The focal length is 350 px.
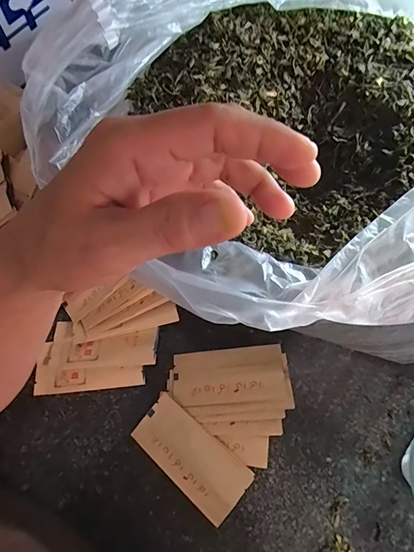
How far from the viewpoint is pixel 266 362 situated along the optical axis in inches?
12.91

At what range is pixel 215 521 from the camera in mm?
298

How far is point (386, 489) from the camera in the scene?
319mm

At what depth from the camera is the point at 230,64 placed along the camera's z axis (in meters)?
0.29

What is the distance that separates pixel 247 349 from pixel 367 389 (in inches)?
5.17

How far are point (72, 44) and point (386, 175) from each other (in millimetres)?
252

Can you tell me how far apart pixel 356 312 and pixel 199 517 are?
0.765 feet

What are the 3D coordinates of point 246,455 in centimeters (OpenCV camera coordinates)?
(3.7, 16.7, 32.2)

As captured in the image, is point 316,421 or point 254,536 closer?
point 254,536

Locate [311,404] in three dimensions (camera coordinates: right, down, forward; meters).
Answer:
(0.104, 0.129, 0.347)

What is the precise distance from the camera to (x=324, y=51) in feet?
1.03

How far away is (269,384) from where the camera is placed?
320mm

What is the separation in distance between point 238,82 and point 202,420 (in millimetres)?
306

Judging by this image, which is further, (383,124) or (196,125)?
(383,124)

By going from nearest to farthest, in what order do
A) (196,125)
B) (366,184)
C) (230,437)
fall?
1. (196,125)
2. (366,184)
3. (230,437)

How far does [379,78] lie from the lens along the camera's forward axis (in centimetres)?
29.9

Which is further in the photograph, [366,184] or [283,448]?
[283,448]

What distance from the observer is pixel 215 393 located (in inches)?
12.97

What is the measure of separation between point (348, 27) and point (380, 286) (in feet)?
0.86

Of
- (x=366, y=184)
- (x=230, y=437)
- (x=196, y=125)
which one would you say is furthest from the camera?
(x=230, y=437)

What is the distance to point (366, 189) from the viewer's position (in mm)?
279

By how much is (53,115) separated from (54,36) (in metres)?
0.05

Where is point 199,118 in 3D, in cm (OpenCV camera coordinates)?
(-0.3, -6.3, 13.9)
